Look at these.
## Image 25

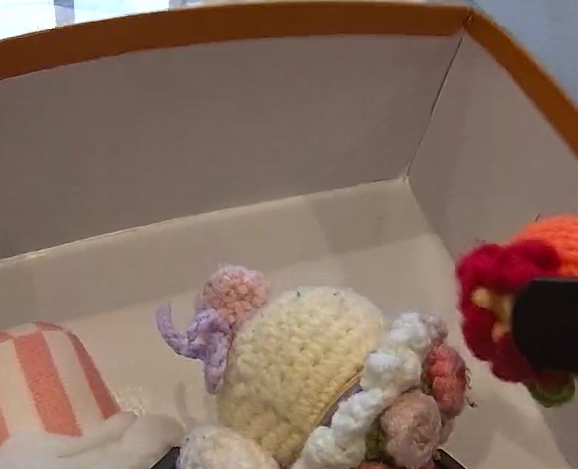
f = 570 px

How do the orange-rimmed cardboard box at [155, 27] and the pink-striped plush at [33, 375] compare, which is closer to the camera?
the pink-striped plush
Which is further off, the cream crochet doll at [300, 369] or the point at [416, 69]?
the point at [416, 69]
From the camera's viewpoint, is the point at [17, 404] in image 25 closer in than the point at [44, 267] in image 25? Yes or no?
yes
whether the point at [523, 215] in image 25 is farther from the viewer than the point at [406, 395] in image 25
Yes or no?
yes
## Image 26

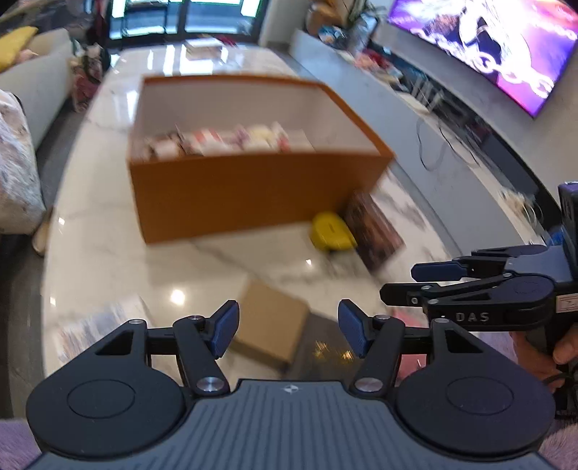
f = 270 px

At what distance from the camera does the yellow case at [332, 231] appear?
about 33.6 cm
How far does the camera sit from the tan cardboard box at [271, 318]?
about 22.1 cm
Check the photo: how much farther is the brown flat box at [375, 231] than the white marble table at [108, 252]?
about 6.1 cm
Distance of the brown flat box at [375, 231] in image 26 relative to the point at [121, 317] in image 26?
about 28.9 cm
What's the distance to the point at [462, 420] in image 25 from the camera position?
about 23.2 cm
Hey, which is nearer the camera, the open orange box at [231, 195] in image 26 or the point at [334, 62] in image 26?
the open orange box at [231, 195] in image 26
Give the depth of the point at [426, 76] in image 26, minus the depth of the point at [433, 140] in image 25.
97.4 cm
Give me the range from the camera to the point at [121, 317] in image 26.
about 19.8 cm
